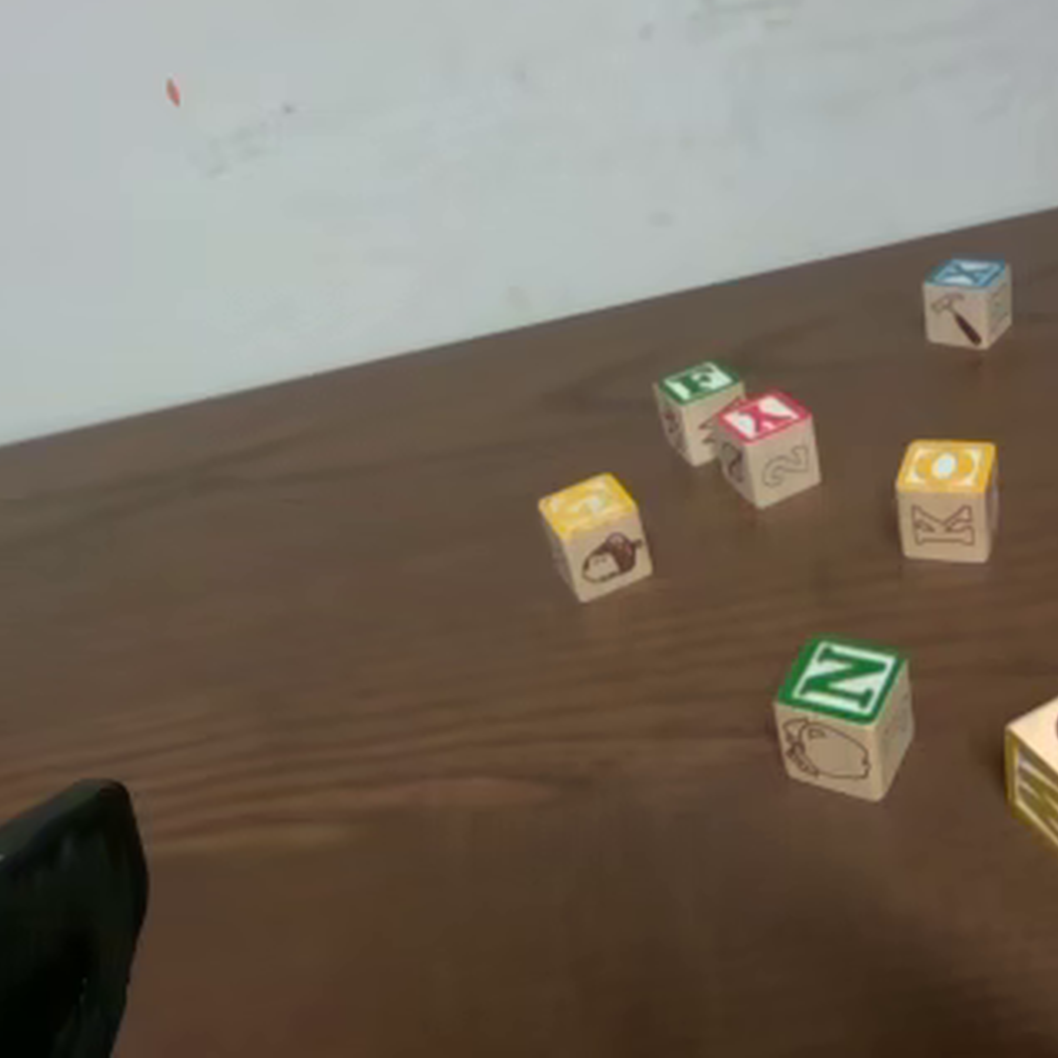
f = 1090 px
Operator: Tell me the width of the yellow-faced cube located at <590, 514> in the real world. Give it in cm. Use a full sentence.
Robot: The breadth of the yellow-faced cube located at <590, 514> is about 3.2 cm.
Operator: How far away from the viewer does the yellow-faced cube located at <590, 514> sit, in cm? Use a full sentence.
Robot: The yellow-faced cube located at <590, 514> sits 38.7 cm from the camera.
